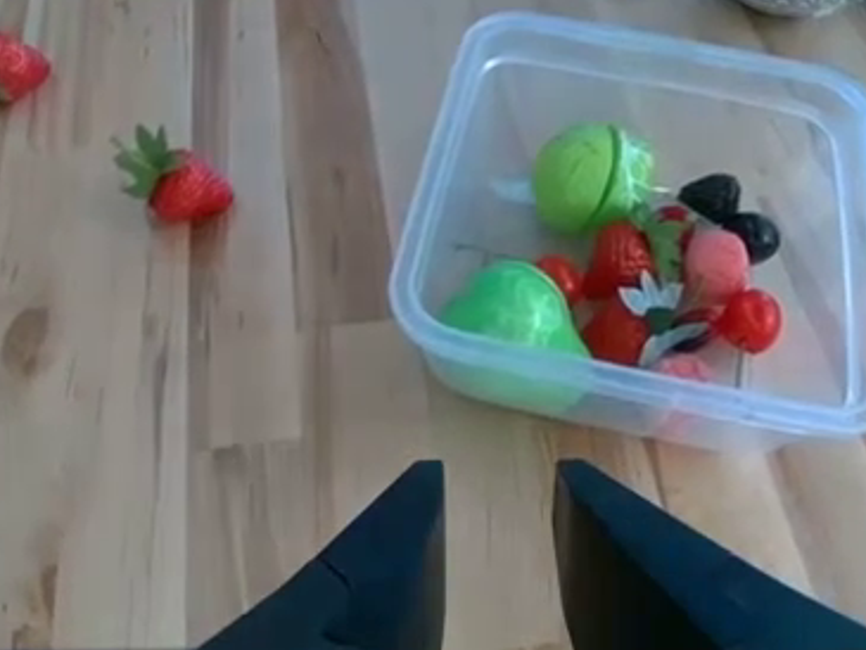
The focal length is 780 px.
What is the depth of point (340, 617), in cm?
6.3
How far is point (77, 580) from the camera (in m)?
0.260
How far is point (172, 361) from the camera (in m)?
0.303
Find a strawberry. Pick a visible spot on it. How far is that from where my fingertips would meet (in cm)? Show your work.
Where the fingertips would meet: at (506, 495), depth ≈ 10.9 cm
Strawberry: at (181, 188), depth ≈ 32.9 cm
Forward = object depth - fingertip depth = 32.9 - 10.9 = 22.0 cm
Right of the fingertips ≈ -11.7 cm
Down from the fingertips ≈ -9.3 cm
Distance = √(forward² + right² + down²) = √(22.0² + (-11.7)² + (-9.3)²) = 26.6 cm
